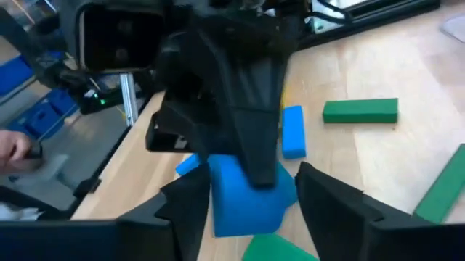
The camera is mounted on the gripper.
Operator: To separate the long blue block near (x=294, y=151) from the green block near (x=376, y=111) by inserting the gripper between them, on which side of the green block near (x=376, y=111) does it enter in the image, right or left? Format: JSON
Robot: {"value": "left"}
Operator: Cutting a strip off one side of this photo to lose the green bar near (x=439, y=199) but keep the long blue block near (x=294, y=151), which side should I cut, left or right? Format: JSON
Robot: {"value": "right"}
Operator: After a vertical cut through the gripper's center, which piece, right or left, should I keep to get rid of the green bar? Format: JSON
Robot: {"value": "left"}
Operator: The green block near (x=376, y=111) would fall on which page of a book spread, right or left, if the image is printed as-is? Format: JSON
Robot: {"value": "right"}
